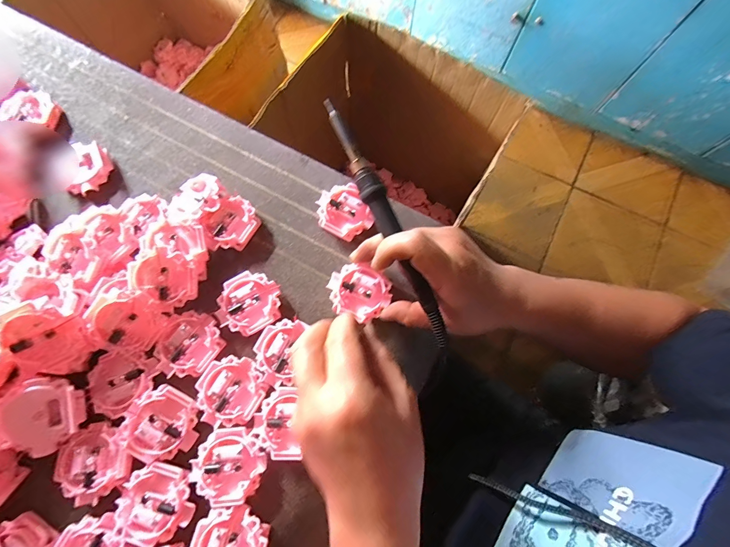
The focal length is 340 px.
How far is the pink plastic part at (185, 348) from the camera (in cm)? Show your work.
Opposite edges: (213, 317), (165, 374)
Actual size: about 6.3 cm
Apparent size = sqrt((213 - 165)^2 + (374 - 317)^2) = 75 px
Distance from the camera = focal length * actual size / apparent size = 340 * 6.3 / 75 = 28.6 cm
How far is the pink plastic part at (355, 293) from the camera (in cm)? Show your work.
Opposite edges: (326, 287), (391, 287)
Actual size: about 5.7 cm
Apparent size = 391 - 326 = 65 px
Distance from the camera = focal length * actual size / apparent size = 340 * 5.7 / 65 = 29.8 cm
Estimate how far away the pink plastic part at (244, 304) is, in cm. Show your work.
Opposite edges: (247, 270), (247, 336)
Actual size: about 5.8 cm
Apparent size = 336 - 270 = 66 px
Distance from the camera = focal length * actual size / apparent size = 340 * 5.8 / 66 = 29.9 cm
